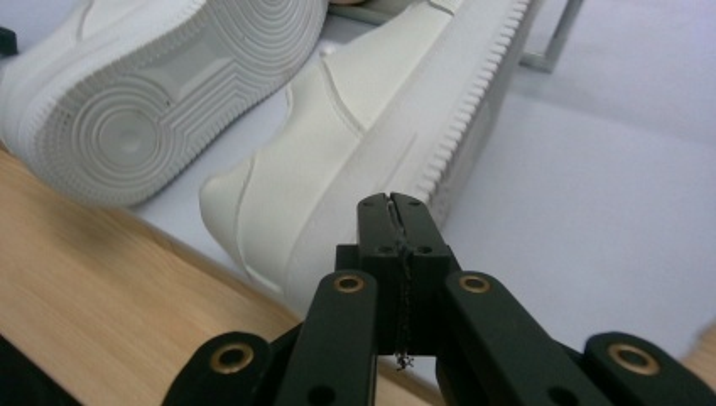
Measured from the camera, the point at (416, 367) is one hundred seventy-eight millimetres away.
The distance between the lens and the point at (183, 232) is two hundred thirty millimetres.
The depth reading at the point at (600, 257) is two hundred five millimetres.
